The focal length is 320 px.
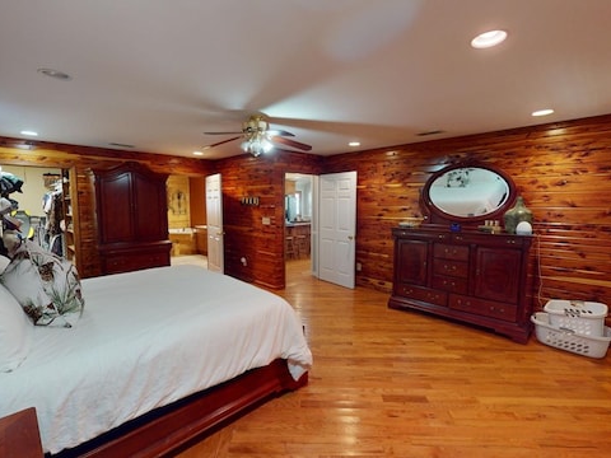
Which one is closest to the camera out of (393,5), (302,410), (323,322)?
(393,5)

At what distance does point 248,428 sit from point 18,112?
3.22m

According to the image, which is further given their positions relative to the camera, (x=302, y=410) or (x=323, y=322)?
(x=323, y=322)

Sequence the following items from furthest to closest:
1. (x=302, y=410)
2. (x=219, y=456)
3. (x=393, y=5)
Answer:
(x=302, y=410)
(x=219, y=456)
(x=393, y=5)

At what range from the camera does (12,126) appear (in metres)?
3.23

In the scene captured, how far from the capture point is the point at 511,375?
260cm

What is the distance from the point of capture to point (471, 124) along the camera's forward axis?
3282mm

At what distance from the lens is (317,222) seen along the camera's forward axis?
5644 millimetres

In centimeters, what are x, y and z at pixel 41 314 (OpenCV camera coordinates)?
(-148, 48, 174)

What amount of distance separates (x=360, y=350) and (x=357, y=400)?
74cm

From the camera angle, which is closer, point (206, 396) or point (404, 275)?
point (206, 396)

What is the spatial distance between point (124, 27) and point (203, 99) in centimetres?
98

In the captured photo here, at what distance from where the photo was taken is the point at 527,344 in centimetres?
315

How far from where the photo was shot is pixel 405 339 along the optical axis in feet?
10.6

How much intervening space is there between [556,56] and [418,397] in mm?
2326

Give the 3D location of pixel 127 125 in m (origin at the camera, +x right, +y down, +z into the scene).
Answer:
(-1.82, -1.06, 3.21)

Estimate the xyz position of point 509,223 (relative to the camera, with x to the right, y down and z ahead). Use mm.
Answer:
(2171, -59, 3387)

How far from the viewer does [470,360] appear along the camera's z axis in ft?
9.28

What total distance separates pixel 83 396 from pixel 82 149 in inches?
162

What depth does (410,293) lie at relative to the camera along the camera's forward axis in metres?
3.98

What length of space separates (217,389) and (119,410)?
0.58 m

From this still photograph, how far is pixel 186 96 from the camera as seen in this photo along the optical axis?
7.66ft

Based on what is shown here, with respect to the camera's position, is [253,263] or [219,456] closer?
[219,456]
